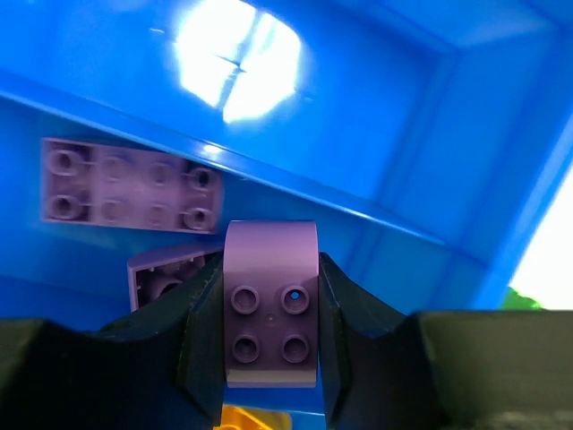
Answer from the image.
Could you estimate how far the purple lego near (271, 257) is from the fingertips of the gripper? 3.3cm
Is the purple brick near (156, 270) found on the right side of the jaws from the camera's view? no
